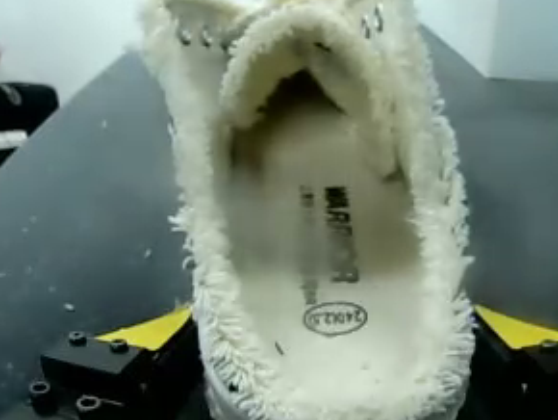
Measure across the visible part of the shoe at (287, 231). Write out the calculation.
Physical span: about 7.0 cm
Endpoints: (188, 250), (464, 200)
Apparent span = sqrt((464 - 188)^2 + (250 - 200)^2) = 280 px
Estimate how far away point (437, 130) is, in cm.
10.8
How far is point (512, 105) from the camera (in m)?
0.29
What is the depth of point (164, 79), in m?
0.11
